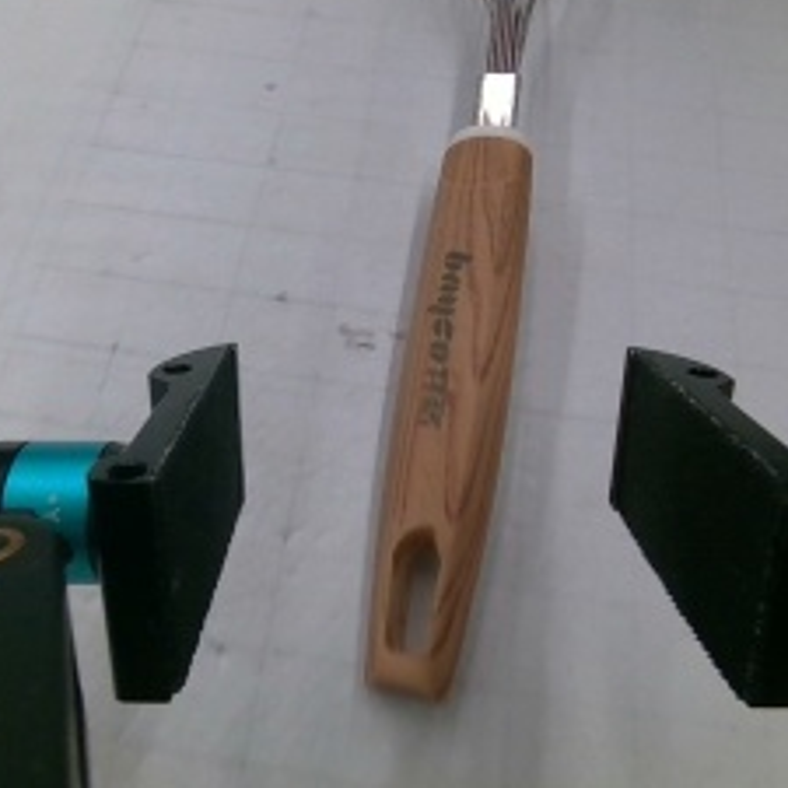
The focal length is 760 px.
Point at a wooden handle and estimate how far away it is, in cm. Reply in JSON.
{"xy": [446, 429], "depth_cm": 14.8}
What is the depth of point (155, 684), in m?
0.078
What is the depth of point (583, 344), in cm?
17.8
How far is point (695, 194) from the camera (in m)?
0.199
